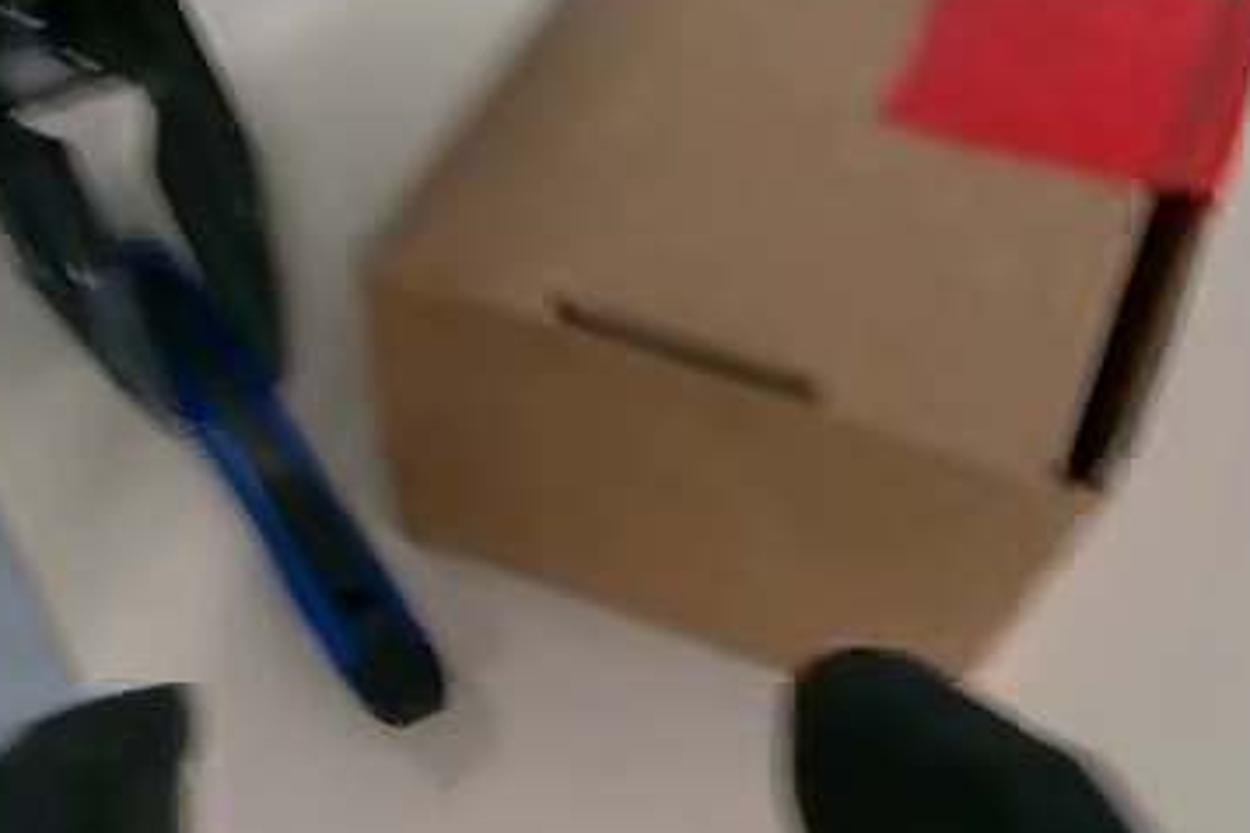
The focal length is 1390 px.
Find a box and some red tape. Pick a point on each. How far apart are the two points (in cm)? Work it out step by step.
Box: at (775, 302), depth ≈ 17.1 cm
Red tape: at (1055, 57), depth ≈ 18.8 cm
Gap across the image ≈ 5.7 cm
Depth gap = 18.8 - 17.1 = 1.7 cm
Total distance = √(gap across the image² + depth gap²) = √(5.7² + 1.7²) = 5.9 cm
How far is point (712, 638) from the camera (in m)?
0.220
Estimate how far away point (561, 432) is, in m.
0.192
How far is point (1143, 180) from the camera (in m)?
0.175
